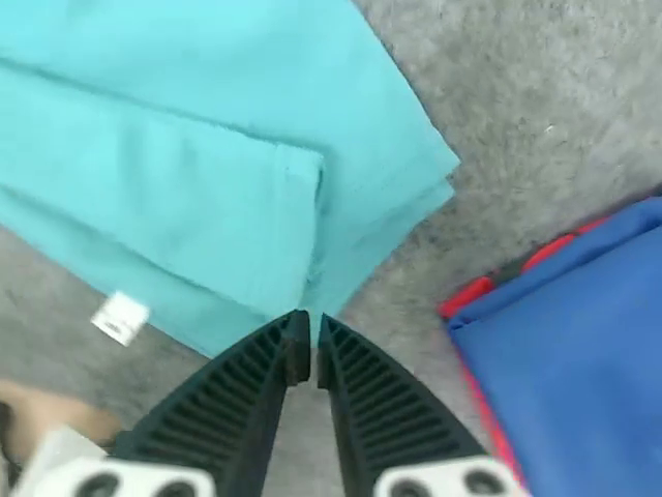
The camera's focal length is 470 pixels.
distance from camera to the folded blue shirt - 205 millimetres
distance from camera to the small white label - 182 millimetres
gripper opening for the small white label - 17 millimetres
distance the folded blue shirt @ (579, 343) to the small white label @ (120, 316) - 192 millimetres
